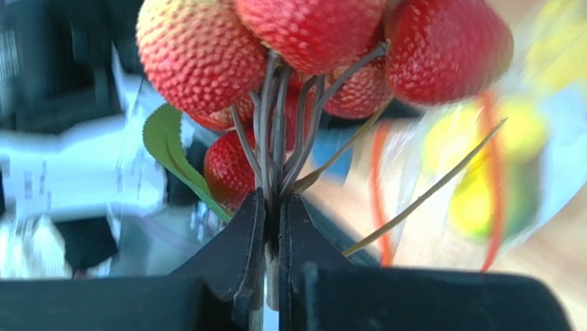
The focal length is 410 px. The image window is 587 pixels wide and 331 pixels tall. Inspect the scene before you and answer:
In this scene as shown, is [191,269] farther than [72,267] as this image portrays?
No

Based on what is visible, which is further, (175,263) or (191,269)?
(175,263)

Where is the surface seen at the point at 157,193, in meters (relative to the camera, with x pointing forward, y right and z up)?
(0.543, -0.183, -0.037)

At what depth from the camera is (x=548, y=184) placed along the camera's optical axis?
1.302ft

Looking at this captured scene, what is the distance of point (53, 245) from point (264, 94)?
956mm

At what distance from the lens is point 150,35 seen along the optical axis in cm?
11.2

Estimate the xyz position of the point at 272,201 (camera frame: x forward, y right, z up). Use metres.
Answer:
(0.130, -0.007, -0.011)

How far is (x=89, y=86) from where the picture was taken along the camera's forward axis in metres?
0.222

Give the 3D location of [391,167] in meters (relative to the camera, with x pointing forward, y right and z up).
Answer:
(0.506, 0.119, -0.002)

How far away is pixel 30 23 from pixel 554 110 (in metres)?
0.426

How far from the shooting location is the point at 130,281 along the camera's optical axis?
33 mm

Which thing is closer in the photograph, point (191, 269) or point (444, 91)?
point (191, 269)

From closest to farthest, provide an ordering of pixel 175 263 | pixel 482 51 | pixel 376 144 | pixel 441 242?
pixel 482 51, pixel 441 242, pixel 376 144, pixel 175 263

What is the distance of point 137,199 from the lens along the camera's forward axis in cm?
52.4

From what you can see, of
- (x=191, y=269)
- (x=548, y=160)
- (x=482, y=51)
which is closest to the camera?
(x=191, y=269)

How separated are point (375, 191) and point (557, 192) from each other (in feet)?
0.628

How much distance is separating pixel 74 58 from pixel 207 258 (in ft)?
0.596

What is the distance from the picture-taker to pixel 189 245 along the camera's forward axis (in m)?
0.750

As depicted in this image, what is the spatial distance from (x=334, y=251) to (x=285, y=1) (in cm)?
6.3

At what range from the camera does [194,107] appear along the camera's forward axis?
0.394 ft

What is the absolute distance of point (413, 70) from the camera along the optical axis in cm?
12.4

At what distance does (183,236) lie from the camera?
2.492ft

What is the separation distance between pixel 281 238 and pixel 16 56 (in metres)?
0.196
